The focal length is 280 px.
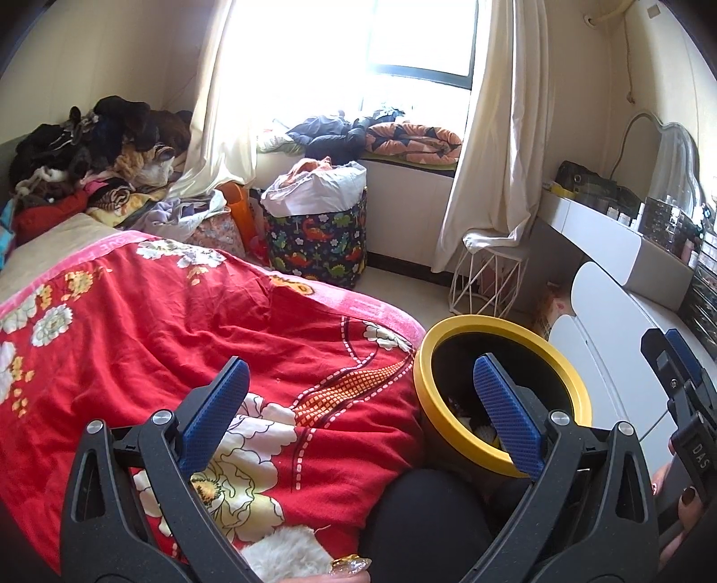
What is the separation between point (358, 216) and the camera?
4.272 ft

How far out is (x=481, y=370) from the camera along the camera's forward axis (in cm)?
10.4

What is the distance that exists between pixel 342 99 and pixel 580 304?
1904 mm

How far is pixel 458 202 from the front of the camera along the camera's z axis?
4.050 feet

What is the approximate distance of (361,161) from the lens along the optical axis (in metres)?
1.446

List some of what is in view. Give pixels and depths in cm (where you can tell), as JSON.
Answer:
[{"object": "white wire stool", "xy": [489, 278]}, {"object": "red flowered blanket", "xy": [179, 341], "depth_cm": 29.5}, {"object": "dinosaur-print basket", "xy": [318, 242], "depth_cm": 124.5}]

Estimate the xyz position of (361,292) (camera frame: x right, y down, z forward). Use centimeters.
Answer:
(2.0, 3.4, 146.7)

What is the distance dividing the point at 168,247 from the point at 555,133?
1.729m

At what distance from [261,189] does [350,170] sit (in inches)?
28.96

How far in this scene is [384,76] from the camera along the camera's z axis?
68.99 inches

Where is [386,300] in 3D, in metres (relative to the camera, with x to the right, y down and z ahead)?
(0.150, 0.075, 1.431)

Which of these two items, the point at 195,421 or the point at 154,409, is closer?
the point at 195,421

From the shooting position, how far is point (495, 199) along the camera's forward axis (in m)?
1.193

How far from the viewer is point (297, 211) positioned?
3.792ft

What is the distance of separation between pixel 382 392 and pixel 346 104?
197.3cm

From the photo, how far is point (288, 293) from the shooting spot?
1.286 ft

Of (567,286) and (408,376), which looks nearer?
(408,376)
